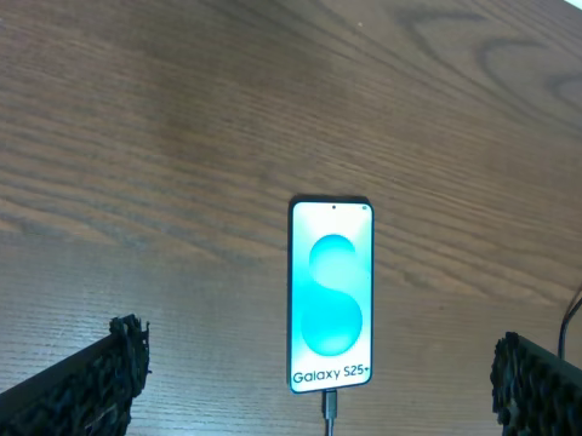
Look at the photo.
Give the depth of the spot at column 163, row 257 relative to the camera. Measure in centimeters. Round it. I'd estimate 30 centimeters.
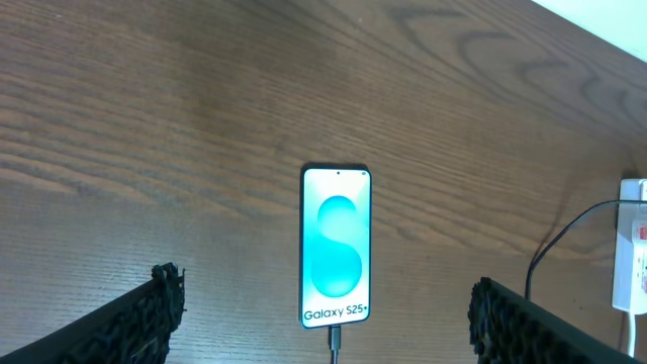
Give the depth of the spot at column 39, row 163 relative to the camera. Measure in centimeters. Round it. I'd estimate 25 centimeters.
